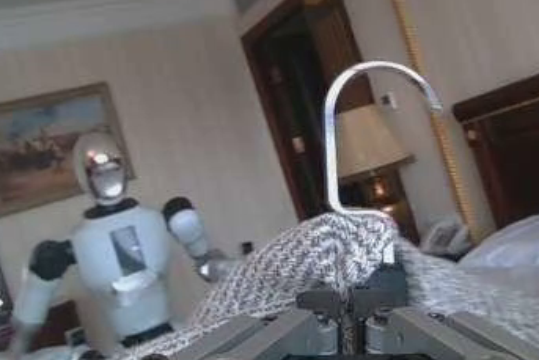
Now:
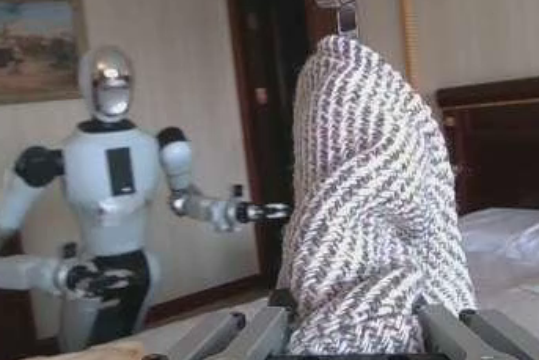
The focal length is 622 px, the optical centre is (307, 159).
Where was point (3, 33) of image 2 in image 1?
[42, 136]
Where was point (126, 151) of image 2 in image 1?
[131, 230]
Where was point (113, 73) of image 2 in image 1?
[103, 158]
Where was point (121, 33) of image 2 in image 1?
[152, 113]
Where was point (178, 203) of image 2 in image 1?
[204, 270]
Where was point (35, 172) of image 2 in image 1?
[47, 265]
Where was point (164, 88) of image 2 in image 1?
[202, 157]
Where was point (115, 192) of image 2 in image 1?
[126, 271]
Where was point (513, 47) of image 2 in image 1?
[516, 46]
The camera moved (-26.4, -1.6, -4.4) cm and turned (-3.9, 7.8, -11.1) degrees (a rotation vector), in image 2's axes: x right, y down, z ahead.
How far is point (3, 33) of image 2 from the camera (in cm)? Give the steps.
Same point in image 1: (42, 136)
Lens distortion: small
Without the rotation = (42, 136) rotated by (3.9, -7.8, 11.1) degrees = (-52, 27)
Disparity in x = -52 - 3 = -55 px
Pixels from centre = -52 - 307 = -359 px
Depth = (focal length * move right - pixels from centre * move ahead) / disparity = (622 * (-26.4) - (-359) * (-4.4)) / (-55) = (-16420.8 - 1579.6) / (-55) = -18000.4 / (-55) = 327.3 cm
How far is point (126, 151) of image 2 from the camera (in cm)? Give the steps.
Same point in image 1: (131, 230)
Lens distortion: small
Without the rotation = (131, 230) rotated by (3.9, -7.8, 11.1) degrees = (30, 145)
Disparity in x = 30 - 126 = -96 px
Pixels from centre = 30 - 307 = -277 px
Depth = (focal length * move right - pixels from centre * move ahead) / disparity = (622 * (-26.4) - (-277) * (-4.4)) / (-96) = (-16420.8 - 1218.8) / (-96) = -17639.6 / (-96) = 183.7 cm
